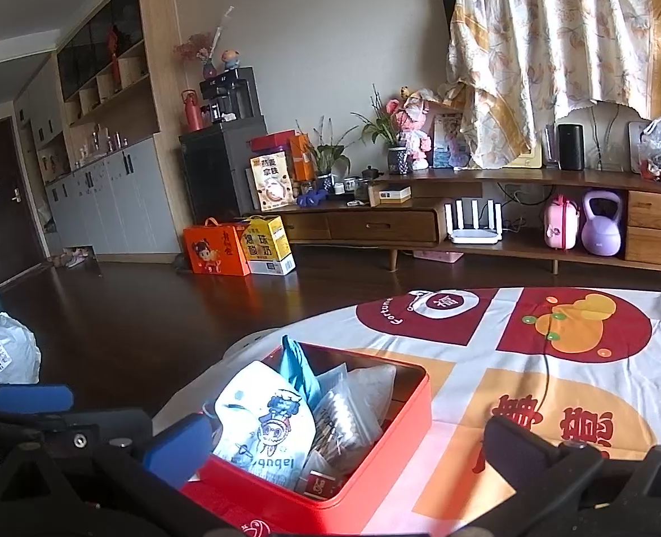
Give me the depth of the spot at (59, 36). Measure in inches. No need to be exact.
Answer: The camera is 123 inches from the spot at (59, 36).
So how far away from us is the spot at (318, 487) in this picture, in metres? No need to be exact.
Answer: The camera is 0.29 metres from the spot at (318, 487).
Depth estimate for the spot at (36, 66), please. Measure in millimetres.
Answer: Around 3385 millimetres.
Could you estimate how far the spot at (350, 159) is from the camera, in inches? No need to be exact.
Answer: Depth: 93 inches.
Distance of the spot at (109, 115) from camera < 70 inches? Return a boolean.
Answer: False
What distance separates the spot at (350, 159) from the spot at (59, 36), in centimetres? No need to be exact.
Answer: 347 centimetres or so.
